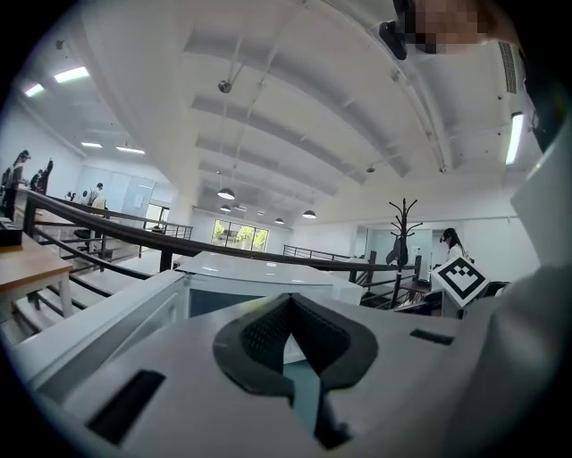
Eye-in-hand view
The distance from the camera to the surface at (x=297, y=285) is 1 foot.
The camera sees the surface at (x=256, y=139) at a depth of 11 feet.
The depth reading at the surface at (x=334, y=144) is 10 feet.
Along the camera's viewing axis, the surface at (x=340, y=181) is 15 feet out.
